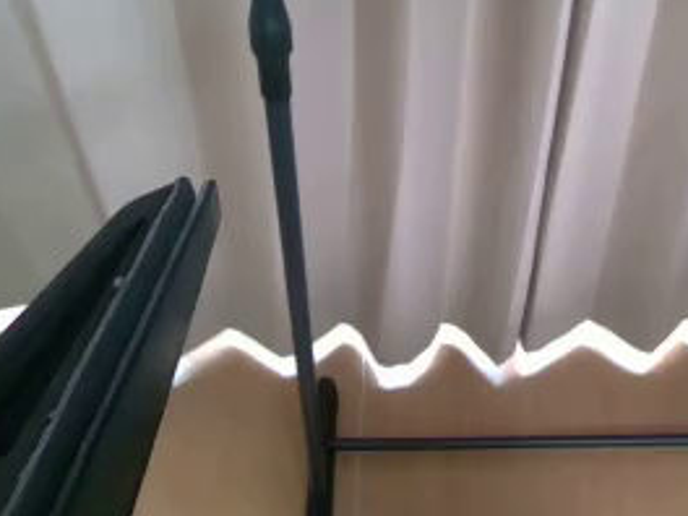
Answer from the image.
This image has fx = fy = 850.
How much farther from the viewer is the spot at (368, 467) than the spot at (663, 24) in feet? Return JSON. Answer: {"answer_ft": 1.2}
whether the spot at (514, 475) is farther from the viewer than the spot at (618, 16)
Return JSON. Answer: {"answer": true}
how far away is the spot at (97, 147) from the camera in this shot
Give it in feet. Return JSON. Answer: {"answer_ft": 3.9}
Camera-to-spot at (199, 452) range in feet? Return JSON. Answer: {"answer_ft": 4.6}
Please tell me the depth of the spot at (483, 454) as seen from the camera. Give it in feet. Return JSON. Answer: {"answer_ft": 4.4}
